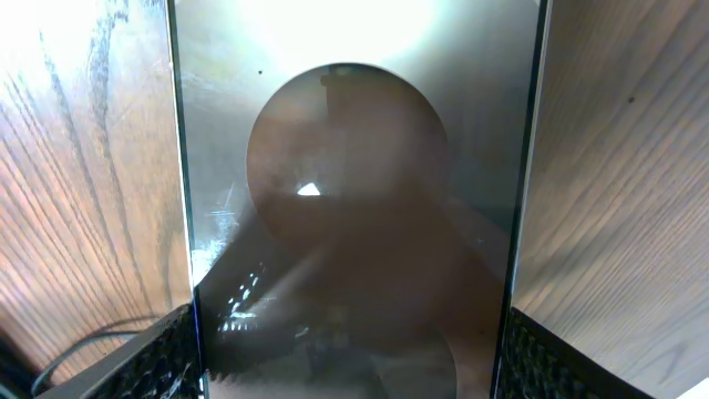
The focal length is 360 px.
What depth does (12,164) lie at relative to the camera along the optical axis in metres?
0.181

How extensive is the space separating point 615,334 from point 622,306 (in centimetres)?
5.6

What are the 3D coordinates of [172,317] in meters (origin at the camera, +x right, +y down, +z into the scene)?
(-0.042, 0.027, 0.081)

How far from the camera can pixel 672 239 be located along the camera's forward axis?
27.0 cm

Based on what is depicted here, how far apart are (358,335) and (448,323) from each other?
0.023 metres

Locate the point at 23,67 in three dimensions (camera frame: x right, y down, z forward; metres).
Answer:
(-0.142, -0.057, 0.152)

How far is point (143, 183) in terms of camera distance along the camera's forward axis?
19.5 centimetres

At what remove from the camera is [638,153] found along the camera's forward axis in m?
0.213

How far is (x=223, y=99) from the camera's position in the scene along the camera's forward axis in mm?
77

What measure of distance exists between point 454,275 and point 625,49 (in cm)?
16.2

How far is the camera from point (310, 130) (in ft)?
0.257

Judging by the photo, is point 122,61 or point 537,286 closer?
point 122,61

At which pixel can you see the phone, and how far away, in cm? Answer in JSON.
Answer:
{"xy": [349, 133], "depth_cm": 7.9}

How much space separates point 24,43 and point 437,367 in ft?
0.652

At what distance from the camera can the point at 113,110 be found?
16.8cm

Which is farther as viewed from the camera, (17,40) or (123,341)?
(123,341)

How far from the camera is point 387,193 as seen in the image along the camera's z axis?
0.271 feet

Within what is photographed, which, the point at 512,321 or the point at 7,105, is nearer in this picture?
the point at 512,321
